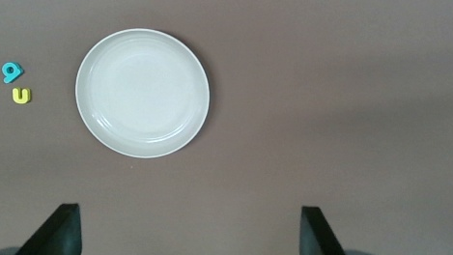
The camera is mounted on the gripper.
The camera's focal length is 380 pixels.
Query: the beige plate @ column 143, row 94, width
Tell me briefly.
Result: Edge to edge, the beige plate @ column 143, row 94 spans 20.0 cm.
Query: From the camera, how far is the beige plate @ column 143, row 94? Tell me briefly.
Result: The beige plate @ column 143, row 94 appears at a camera distance of 57.4 cm.
